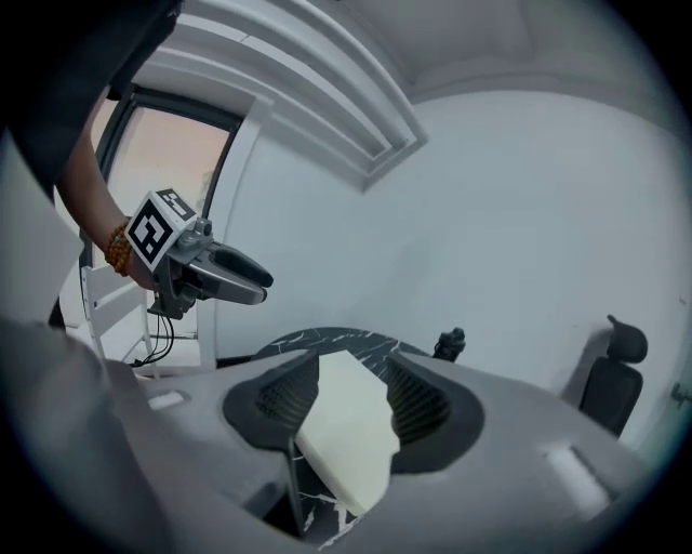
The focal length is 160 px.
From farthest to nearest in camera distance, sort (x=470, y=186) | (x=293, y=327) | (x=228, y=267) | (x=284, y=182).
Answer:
1. (x=293, y=327)
2. (x=284, y=182)
3. (x=470, y=186)
4. (x=228, y=267)

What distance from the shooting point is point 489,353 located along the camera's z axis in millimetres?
624

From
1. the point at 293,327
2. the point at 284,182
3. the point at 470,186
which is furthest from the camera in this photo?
the point at 293,327

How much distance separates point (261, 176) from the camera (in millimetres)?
868

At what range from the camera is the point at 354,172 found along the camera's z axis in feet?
4.377

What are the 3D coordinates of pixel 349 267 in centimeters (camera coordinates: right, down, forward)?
(1.4, -5.1, 143.4)

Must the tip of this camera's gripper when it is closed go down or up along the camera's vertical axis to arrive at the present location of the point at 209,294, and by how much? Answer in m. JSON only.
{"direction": "up", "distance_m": 0.029}

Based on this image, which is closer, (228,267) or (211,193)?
(228,267)

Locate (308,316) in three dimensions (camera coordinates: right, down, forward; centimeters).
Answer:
(-33.9, 36.9, 135.2)

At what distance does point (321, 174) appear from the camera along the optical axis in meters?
1.142

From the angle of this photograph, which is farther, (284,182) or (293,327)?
(293,327)

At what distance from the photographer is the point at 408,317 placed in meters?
1.004

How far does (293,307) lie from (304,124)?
139.1 cm

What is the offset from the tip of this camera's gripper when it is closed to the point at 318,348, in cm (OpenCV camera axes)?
(-9.8, 21.3, 43.3)

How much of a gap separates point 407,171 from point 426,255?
72.5 centimetres

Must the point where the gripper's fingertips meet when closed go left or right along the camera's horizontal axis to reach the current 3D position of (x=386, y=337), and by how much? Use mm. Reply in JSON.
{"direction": "right", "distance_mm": 200}

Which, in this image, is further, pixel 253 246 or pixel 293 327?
pixel 293 327

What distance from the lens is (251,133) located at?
714 mm

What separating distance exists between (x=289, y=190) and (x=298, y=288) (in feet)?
2.358

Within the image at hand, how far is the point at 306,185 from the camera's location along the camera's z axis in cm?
109.0

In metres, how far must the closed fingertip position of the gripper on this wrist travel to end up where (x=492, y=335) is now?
0.939

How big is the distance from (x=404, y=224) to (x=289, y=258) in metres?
0.868

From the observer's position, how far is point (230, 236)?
0.843 metres

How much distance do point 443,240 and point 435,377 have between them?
102.3 centimetres

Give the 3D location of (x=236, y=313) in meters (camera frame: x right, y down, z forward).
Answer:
(-0.746, 0.265, 0.948)

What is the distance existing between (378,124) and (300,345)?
155.5cm

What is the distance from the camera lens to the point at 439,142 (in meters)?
0.948
